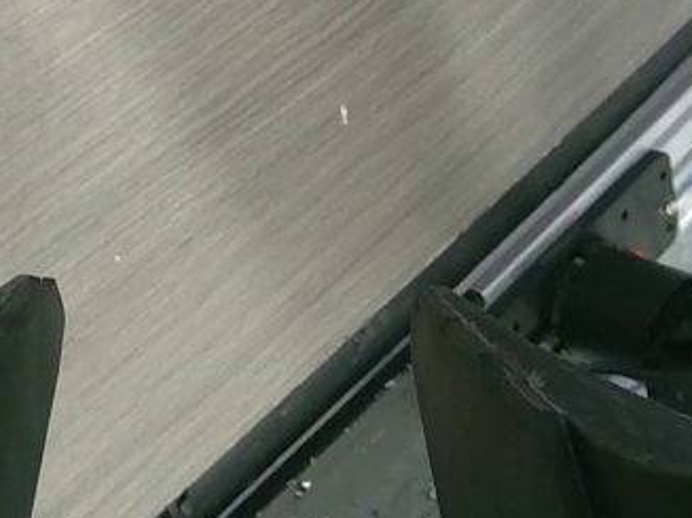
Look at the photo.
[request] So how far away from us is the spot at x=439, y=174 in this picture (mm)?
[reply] 389 millimeters
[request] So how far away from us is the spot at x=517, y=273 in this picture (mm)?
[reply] 451 millimeters
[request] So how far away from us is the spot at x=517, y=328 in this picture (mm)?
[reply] 454 millimeters
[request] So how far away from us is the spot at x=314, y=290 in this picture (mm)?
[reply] 358 millimeters
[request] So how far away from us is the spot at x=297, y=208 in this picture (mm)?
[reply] 337 millimeters
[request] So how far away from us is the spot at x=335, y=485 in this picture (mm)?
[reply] 405 millimeters
